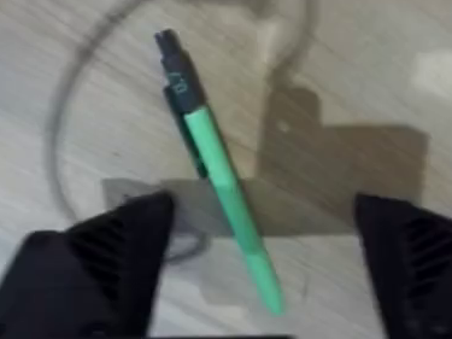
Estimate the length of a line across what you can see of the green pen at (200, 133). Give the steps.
Physical span ≈ 14.6 cm
Opposite edges: (159, 32), (274, 312)
Span in the image = √((274 - 159)² + (312 - 32)²) = 303 px
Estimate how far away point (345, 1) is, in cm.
17.3
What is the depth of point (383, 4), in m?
0.173
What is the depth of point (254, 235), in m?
0.211
